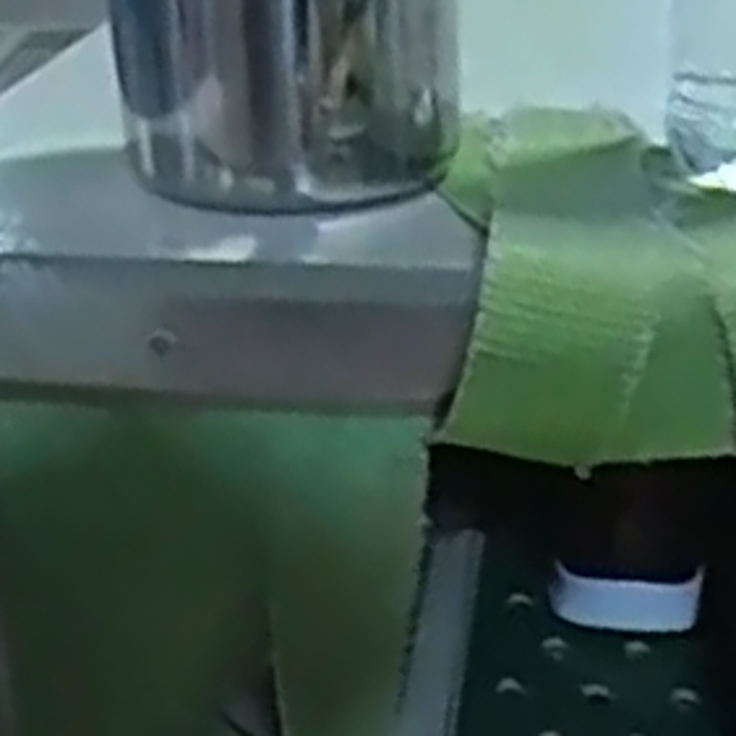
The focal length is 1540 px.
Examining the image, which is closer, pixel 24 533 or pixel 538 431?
pixel 538 431

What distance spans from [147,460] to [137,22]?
4.24 inches

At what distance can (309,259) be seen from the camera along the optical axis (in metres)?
0.35

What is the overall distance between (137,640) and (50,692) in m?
0.03

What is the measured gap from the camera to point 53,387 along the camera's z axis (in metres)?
0.36

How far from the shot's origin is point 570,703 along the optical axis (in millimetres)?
614

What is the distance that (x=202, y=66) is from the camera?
1.287 feet

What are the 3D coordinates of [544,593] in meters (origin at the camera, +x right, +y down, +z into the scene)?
(0.078, 0.101, 0.680)

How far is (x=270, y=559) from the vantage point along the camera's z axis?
14.26 inches

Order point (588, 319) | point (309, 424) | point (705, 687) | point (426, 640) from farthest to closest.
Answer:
1. point (705, 687)
2. point (426, 640)
3. point (309, 424)
4. point (588, 319)

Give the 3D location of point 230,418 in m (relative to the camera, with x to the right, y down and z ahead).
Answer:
(-0.031, 0.012, 0.355)

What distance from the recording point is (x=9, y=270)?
0.35m

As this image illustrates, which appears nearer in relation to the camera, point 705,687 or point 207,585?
point 207,585

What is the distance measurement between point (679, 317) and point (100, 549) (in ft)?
0.49

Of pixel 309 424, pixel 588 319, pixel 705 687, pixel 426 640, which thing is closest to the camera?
pixel 588 319

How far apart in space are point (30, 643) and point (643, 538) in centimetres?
33.8

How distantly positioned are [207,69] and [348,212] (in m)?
0.05

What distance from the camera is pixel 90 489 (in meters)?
0.37

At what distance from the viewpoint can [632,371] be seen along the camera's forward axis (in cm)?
31.8

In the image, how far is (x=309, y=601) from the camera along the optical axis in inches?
13.94

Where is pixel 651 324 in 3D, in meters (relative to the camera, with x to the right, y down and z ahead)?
(0.059, -0.009, 0.318)

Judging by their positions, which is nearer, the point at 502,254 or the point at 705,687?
the point at 502,254

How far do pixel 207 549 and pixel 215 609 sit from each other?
0.051 ft
